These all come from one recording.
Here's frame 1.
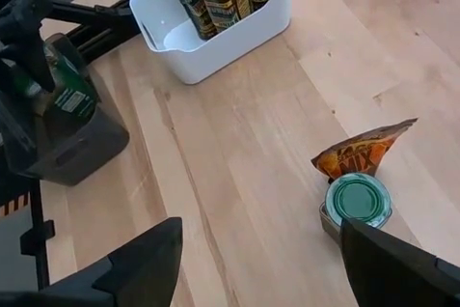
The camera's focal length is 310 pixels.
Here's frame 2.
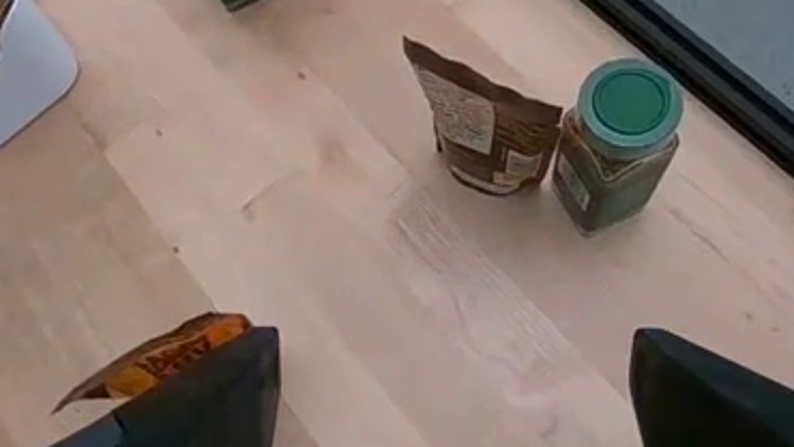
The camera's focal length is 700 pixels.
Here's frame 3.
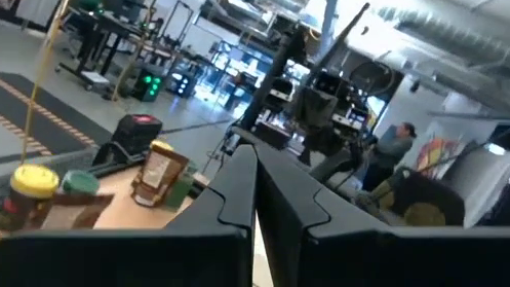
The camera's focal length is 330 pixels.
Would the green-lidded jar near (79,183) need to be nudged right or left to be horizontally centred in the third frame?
Right
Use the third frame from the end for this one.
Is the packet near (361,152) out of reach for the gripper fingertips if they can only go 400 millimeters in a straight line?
Nope
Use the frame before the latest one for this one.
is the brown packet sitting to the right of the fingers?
Yep
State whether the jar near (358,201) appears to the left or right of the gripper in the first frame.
Right
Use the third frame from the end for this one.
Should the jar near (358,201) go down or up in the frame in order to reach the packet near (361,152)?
Up
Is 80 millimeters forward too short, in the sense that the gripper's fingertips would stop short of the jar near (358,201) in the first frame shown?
Yep
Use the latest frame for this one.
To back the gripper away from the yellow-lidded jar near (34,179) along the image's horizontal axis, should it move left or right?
Right
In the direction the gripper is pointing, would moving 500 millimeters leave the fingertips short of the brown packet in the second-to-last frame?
Nope
